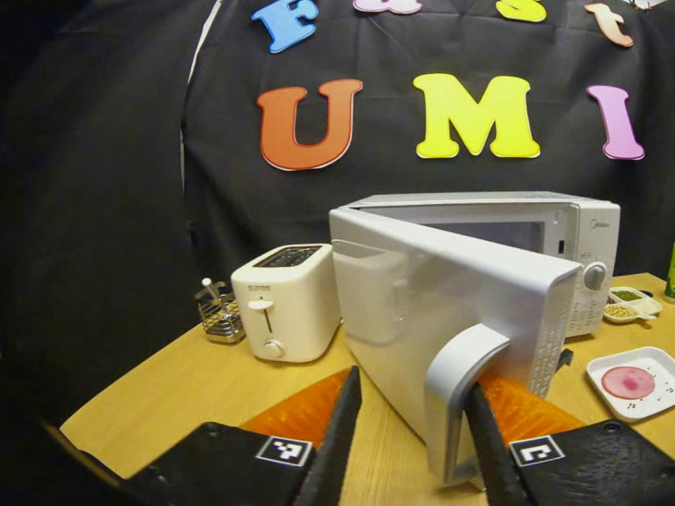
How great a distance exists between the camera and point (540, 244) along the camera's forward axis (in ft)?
1.077

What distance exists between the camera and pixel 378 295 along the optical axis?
0.807 feet

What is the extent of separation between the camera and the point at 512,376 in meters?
0.107

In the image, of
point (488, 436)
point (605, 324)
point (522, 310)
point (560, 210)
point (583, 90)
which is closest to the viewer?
point (488, 436)

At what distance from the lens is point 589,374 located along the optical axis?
0.232 meters

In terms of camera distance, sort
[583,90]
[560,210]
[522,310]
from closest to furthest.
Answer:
[522,310] → [560,210] → [583,90]

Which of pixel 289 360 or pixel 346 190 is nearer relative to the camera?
pixel 289 360

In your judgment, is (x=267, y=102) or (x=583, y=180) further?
(x=267, y=102)

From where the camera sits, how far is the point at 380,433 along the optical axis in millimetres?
253

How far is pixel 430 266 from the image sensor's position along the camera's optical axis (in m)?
0.161

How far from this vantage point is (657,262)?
0.499 metres

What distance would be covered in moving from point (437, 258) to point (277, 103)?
766mm

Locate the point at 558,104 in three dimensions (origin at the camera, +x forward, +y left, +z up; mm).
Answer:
(535, -563, 471)

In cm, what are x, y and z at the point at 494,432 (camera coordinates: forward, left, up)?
(7.1, -4.6, -7.0)

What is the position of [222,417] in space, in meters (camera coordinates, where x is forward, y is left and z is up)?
(0.301, 0.164, -0.230)

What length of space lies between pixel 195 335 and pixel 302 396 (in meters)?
0.508

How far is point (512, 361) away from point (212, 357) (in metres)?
0.476

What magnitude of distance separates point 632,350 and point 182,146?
3.720 feet

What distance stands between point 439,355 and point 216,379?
387 millimetres

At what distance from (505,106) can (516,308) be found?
29.52 inches

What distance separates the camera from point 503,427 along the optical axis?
0.239 feet

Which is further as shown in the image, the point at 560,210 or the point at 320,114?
the point at 320,114

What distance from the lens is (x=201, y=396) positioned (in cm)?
34.3
